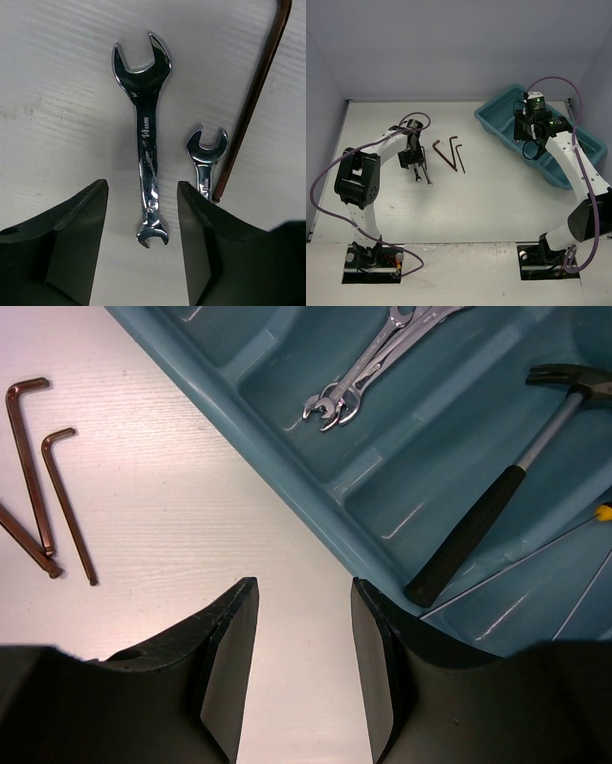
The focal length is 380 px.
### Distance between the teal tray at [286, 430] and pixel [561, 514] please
approximately 22.4 centimetres

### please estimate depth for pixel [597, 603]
approximately 32.2 centimetres

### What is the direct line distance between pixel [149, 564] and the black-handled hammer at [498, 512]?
approximately 29.9 centimetres

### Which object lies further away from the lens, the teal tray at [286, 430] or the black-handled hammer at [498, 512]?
the teal tray

